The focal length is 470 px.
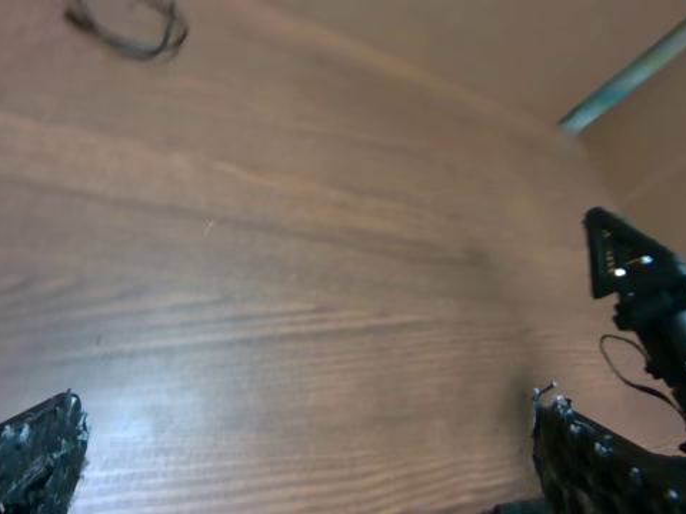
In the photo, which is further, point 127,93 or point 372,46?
point 372,46

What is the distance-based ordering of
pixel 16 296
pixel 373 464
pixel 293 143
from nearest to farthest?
pixel 16 296
pixel 373 464
pixel 293 143

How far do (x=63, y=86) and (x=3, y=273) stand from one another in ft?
0.703

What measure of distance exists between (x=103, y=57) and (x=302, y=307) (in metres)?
0.348

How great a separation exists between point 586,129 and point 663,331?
2.911 feet

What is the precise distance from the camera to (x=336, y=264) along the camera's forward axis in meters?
0.514

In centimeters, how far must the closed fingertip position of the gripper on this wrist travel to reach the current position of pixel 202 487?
29.0

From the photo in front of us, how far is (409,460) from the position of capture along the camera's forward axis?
438mm

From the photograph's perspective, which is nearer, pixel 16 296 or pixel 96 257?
pixel 16 296

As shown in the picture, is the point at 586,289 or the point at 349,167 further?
the point at 586,289

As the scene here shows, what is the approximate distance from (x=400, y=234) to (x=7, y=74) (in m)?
0.454

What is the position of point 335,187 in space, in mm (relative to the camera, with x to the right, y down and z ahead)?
(-11, -86, 579)

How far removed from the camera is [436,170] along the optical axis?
72.5cm

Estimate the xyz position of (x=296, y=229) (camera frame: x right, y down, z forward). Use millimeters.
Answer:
(-52, -31, 510)

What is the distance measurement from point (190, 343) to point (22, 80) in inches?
11.89

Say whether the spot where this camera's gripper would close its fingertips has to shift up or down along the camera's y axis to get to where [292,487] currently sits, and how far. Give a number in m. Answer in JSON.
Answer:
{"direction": "down", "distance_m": 0.150}

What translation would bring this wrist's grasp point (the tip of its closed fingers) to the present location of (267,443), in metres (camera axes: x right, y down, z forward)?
(-0.055, 0.118, 0.280)

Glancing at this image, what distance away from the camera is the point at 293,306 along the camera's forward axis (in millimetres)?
457

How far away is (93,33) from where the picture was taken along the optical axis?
0.498 metres

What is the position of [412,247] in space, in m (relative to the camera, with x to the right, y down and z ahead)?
(0.087, -0.012, 0.600)

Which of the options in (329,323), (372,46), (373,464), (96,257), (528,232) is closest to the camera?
(96,257)

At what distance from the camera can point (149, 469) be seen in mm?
320

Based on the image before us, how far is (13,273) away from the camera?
33.5 centimetres

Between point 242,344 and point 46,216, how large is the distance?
0.643 ft

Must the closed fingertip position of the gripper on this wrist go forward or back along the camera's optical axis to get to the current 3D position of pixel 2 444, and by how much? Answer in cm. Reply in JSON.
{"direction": "back", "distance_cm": 2.8}

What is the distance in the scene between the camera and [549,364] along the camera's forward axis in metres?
0.625

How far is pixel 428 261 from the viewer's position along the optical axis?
0.600 meters
